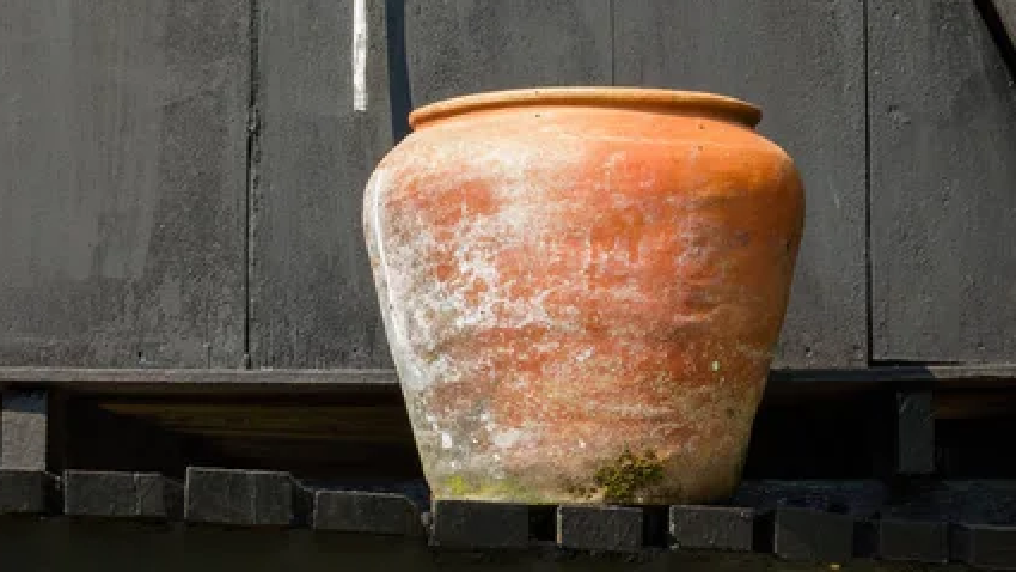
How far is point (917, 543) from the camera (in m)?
3.76
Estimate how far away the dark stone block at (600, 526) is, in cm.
375.6
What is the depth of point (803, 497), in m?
4.75
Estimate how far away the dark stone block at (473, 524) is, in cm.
370.7
